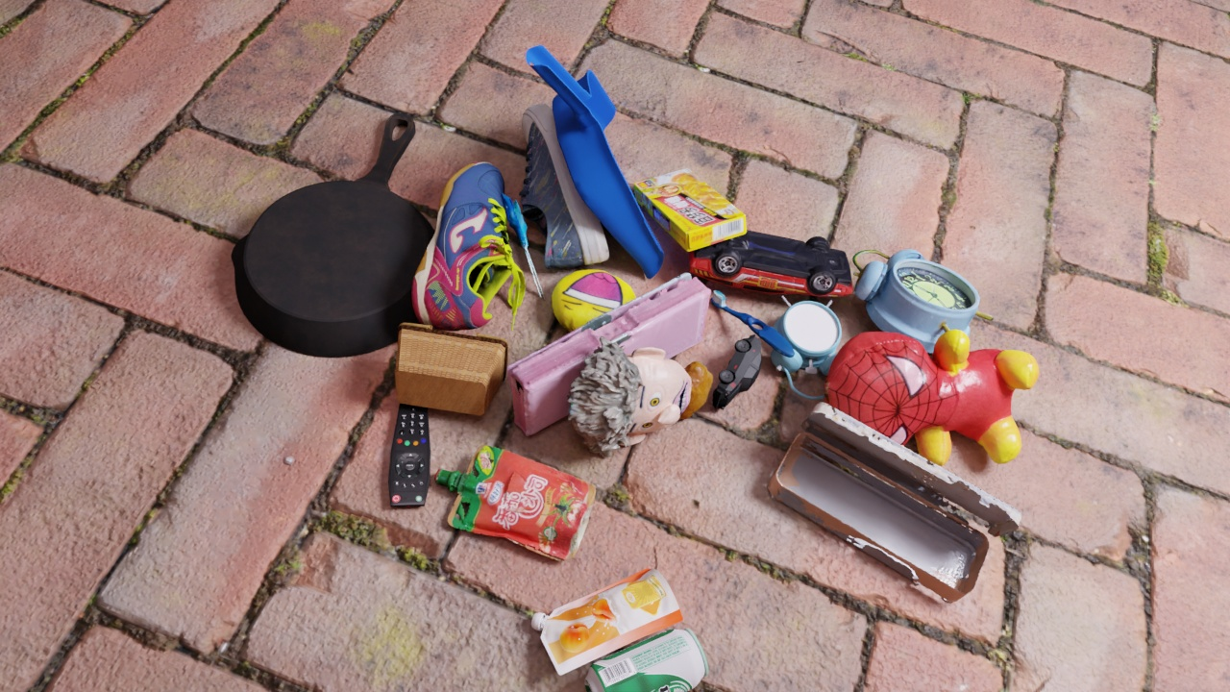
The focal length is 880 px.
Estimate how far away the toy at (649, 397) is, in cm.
87.9
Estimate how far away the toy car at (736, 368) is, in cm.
94.3
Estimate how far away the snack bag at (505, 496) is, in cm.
84.7
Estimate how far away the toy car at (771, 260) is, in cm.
101.6
